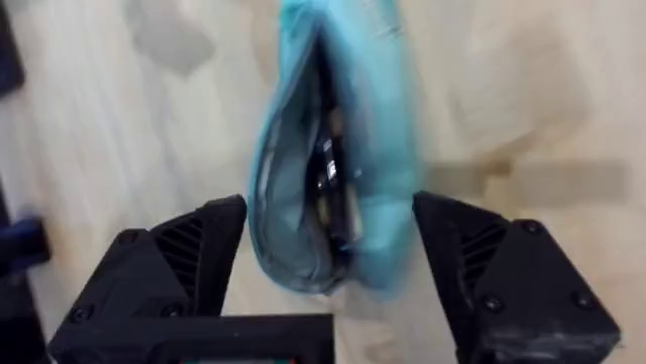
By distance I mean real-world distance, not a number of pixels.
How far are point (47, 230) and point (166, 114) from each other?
0.602 feet

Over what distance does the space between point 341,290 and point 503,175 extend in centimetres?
15.3

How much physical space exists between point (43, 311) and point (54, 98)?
22.1cm

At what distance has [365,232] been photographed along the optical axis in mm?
247

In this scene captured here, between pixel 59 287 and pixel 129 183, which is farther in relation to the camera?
pixel 59 287

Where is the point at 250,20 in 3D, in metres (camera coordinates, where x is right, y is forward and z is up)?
(-0.063, 0.303, 0.128)

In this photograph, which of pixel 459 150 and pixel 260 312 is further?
pixel 260 312

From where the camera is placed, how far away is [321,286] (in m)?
0.254

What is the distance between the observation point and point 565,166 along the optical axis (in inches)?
10.03

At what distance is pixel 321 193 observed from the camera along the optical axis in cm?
25.9

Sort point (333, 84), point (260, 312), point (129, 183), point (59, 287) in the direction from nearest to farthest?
point (333, 84) → point (260, 312) → point (129, 183) → point (59, 287)

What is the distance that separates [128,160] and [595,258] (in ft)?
1.275

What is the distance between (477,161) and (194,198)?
0.239 m

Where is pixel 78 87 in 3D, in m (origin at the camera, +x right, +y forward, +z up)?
(-0.238, 0.352, 0.086)

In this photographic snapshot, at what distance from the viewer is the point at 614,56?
0.241 meters

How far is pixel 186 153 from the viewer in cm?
32.9

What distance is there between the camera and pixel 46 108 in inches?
14.33

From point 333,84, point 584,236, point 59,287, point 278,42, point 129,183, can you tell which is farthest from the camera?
point 59,287

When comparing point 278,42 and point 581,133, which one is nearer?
point 581,133

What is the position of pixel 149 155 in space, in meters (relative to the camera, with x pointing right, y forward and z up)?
(-0.163, 0.338, 0.020)

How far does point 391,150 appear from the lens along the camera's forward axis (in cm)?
24.0

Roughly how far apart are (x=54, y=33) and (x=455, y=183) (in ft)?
1.292

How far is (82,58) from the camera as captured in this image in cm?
34.9
